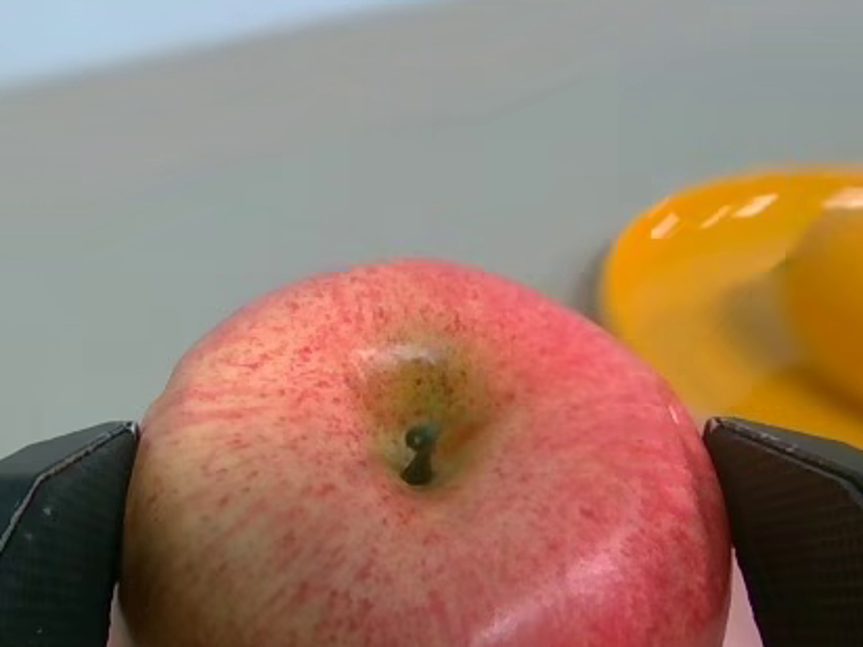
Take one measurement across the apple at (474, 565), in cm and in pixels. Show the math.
Real span ≈ 6.5 cm
Edge pixels: (124, 565), (729, 565)
Span in pixels = 729 - 124 = 605 px
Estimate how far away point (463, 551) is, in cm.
7.8
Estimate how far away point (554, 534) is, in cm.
7.9
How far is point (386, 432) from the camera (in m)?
0.097
